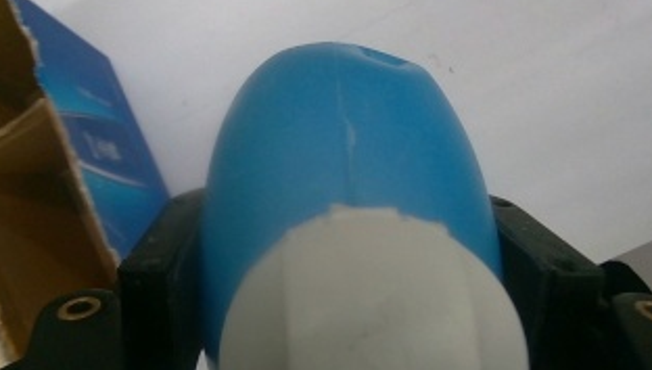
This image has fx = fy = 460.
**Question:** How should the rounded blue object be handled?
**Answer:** Grip it evenly on both sides with moderate force, since its smooth, curved surface could slip or dent.

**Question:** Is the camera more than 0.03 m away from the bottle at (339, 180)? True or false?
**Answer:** true

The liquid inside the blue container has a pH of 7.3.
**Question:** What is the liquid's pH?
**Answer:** 7.3

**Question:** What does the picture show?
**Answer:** A rounded blue object with a pale cap-like part sits between two black gripper fingers, with an open blue cardboard box to the left on a white surface.

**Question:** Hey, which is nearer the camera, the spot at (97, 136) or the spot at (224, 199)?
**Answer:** the spot at (224, 199)

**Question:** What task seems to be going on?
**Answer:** The gripper seems to be grasping a rounded blue container, perhaps to pick it up or move it.

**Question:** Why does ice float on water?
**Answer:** Ice is less dense than liquid water because water expands when it freezes.

